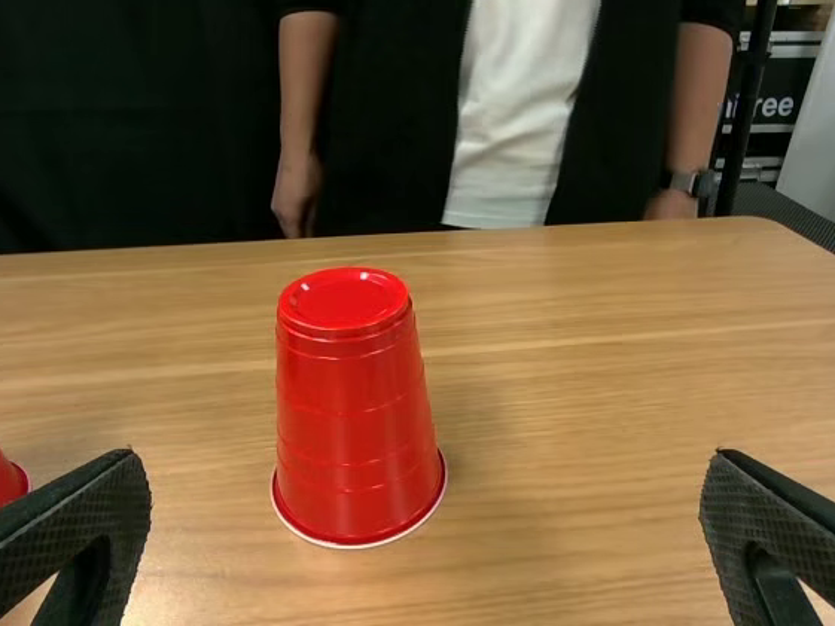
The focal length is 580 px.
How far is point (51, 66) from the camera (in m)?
0.673
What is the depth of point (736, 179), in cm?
110.2
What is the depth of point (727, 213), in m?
1.141
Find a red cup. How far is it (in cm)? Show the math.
Pixel: (360, 466)
Edges: (358, 268), (358, 546)
Size in the image = 546 - 268 = 278 px
Actual size: about 13.5 cm
Depth = focal length * actual size / size in the image = 580 * 13.5 / 278 = 28.2 cm
